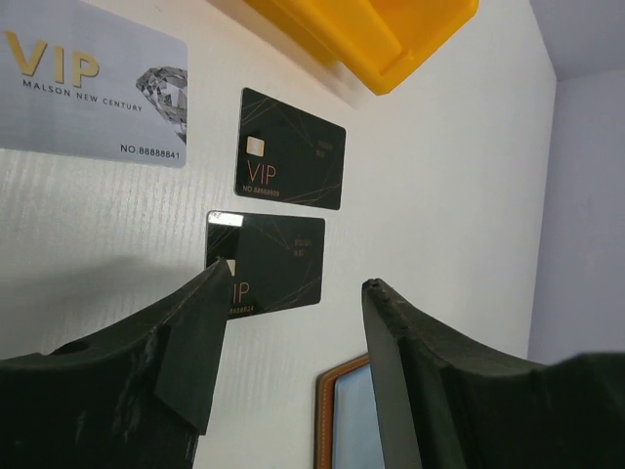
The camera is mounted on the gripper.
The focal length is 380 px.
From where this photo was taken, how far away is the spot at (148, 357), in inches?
The depth is 3.0 inches.
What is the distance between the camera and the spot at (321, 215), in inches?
I'd say 9.4 inches.
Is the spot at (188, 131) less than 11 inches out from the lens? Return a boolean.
True
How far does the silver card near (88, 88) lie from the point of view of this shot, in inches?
That's 5.3 inches.
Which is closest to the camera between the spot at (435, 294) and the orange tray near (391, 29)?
Should be the orange tray near (391, 29).
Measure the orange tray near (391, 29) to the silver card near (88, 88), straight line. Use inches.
I'd say 6.2 inches.
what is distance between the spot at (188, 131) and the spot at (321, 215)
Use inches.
Around 3.9 inches.
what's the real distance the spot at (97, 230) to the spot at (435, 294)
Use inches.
Straight line: 12.4 inches.
